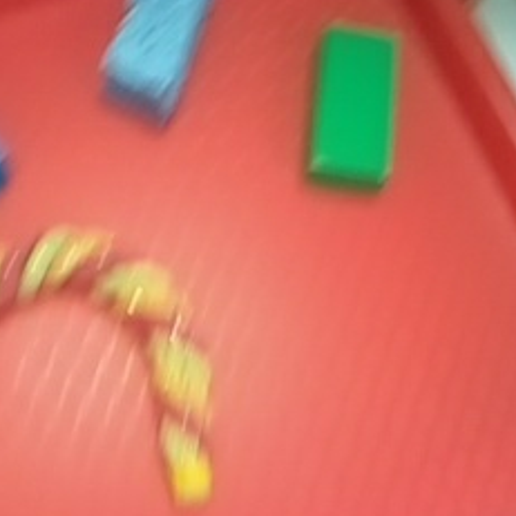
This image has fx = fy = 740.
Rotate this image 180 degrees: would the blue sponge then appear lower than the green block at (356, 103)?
yes

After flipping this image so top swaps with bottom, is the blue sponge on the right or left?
left

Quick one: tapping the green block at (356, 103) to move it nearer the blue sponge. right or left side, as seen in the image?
right

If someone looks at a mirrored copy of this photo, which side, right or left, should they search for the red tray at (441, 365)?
left

